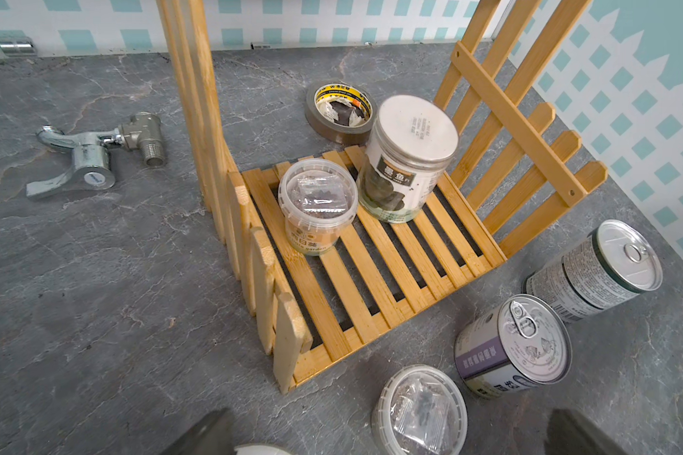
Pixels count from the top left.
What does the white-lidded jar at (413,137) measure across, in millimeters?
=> Best guess: 75 mm.
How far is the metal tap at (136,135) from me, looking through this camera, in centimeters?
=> 32.8 cm or so.
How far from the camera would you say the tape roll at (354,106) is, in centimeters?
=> It's roughly 47.8 cm from the lens.
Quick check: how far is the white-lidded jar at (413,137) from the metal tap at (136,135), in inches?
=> My estimate is 10.9 in.
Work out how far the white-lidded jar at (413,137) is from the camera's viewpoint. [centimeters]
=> Estimated at 30.3 cm.
